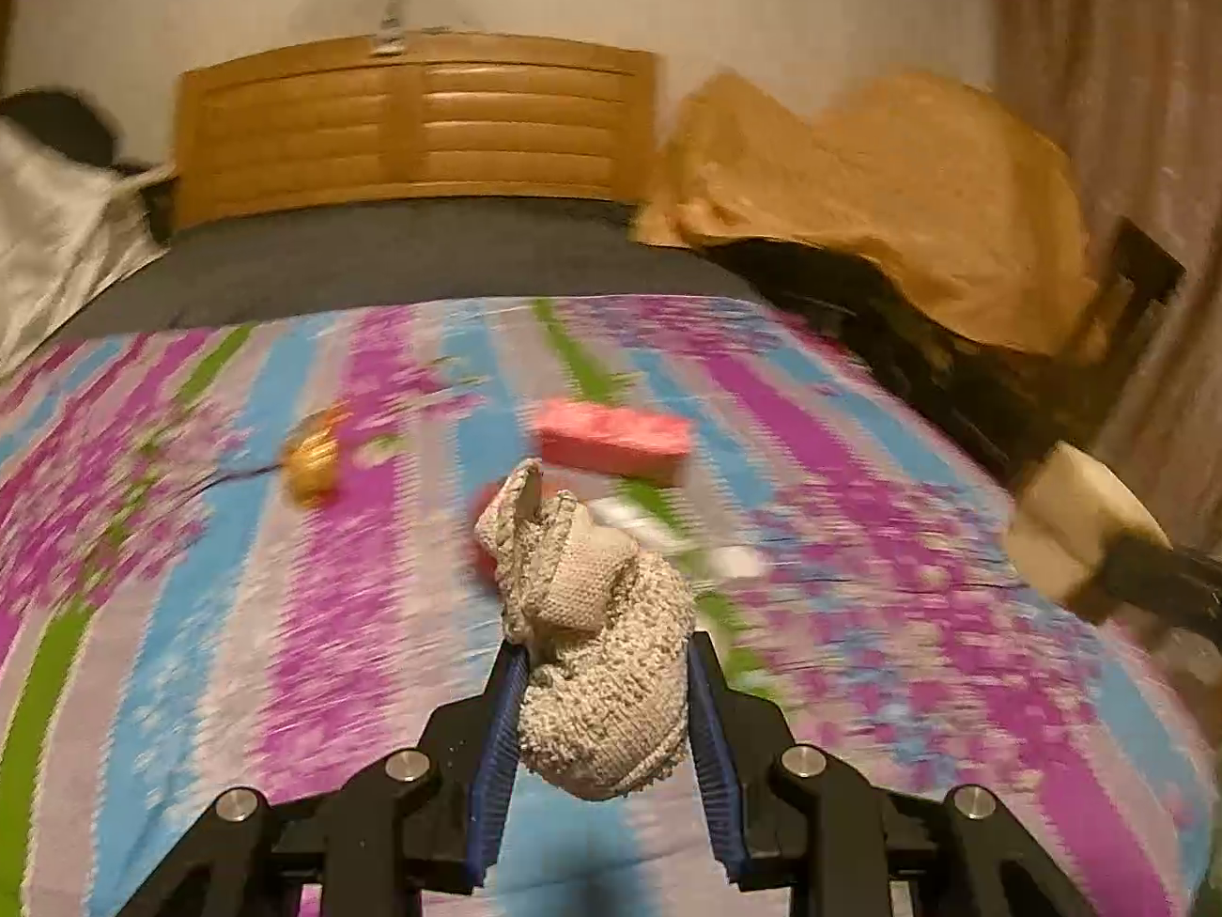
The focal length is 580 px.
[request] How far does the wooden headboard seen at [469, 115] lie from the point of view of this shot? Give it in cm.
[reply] 135.5 centimetres.
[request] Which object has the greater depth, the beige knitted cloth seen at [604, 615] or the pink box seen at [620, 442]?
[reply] The pink box.
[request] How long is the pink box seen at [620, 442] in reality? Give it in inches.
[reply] 5.3 inches.
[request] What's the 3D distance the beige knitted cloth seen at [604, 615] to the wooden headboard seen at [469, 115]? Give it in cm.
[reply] 177.5 centimetres.
